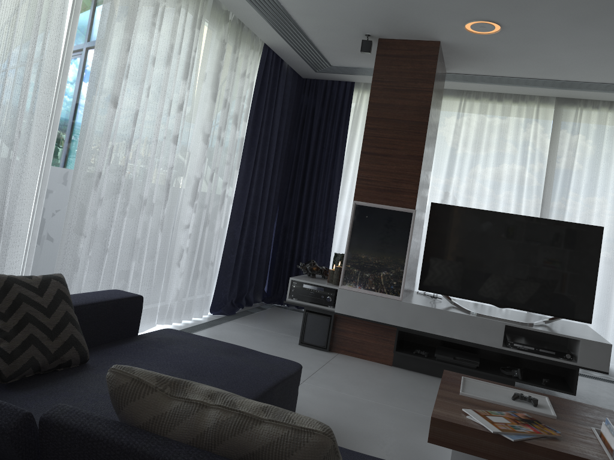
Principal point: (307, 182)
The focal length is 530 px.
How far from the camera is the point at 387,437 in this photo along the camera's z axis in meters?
2.66

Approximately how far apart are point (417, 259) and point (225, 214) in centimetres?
176

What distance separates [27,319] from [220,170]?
111 inches

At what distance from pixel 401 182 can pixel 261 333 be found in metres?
1.69

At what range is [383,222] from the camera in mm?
4148

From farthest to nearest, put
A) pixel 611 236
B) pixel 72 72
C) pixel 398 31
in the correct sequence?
1. pixel 611 236
2. pixel 398 31
3. pixel 72 72

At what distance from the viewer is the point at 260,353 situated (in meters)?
2.74

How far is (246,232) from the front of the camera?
525 centimetres

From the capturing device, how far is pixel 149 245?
3.76 metres

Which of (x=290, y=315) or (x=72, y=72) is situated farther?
(x=290, y=315)

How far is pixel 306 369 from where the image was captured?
3599 millimetres

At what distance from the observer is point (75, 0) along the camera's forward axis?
9.75 feet

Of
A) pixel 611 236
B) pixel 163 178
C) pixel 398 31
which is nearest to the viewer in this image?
pixel 163 178

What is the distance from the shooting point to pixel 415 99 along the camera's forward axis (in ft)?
13.7

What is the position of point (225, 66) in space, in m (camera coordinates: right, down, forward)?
(-0.68, -0.98, 4.44)

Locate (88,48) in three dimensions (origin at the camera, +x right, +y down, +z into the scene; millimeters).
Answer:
(-1337, -821, 3240)

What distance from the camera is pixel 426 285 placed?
4157 millimetres

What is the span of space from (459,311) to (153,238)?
231cm

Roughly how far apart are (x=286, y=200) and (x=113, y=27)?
10.2ft

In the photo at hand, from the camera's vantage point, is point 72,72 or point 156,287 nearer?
point 72,72

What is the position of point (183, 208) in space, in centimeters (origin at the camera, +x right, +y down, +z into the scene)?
(-96, 20, 411)

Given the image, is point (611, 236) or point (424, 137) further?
point (611, 236)

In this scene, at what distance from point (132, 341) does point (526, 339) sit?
2864 mm
